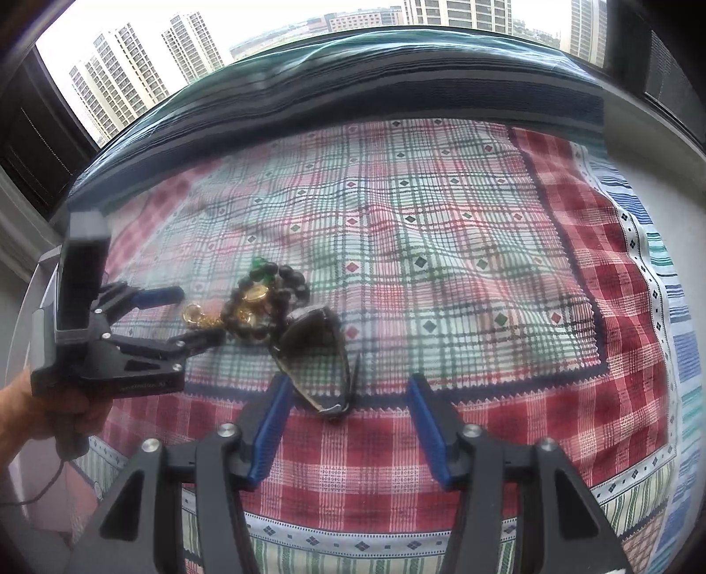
If you stretched a string from the point at x=260, y=104 straight to the point at x=547, y=405, how long would it be? Use centimeters. No need to be exact. Say it as you would aloud. Answer: forty-five centimetres
Find the distance between the point at x=190, y=466 and the point at x=343, y=328. Use centimeters. No need to be exact. Say it as you would aloud. Answer: fourteen centimetres
Please compute the straight-line distance between the point at x=445, y=259 and the point at x=385, y=373. Use centimeters. No need to be exact. Say it as you would aloud. Answer: ten centimetres
Is the point at x=260, y=104 farther from the camera than the point at x=482, y=251, or is it the other way around? Answer: the point at x=260, y=104
i need the depth for the point at x=343, y=328
Use centimeters. No need to be exact. Say it as you would aloud. Answer: nineteen centimetres
For this image, determine the depth of the point at x=190, y=466. Use centimeters. No need to be exact. Say it as you would aloud. Answer: six centimetres
